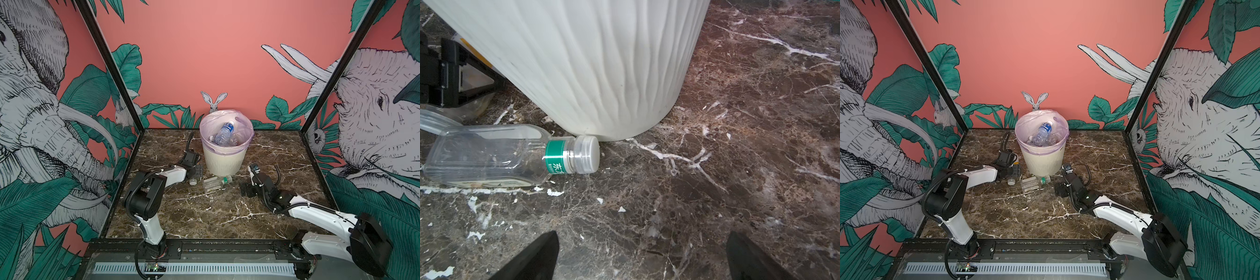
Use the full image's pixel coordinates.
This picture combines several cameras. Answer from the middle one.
(1) How far forward, along the gripper's axis, is the green-banded bottle at (x=488, y=154) from the tips of the jaws? Give it in meters. Number only.
Solution: 0.092
(2) what sideways move puts the gripper in line with the green-banded bottle at (x=488, y=154)? Give it in meters. Number only. Positive means right.
Solution: -0.151
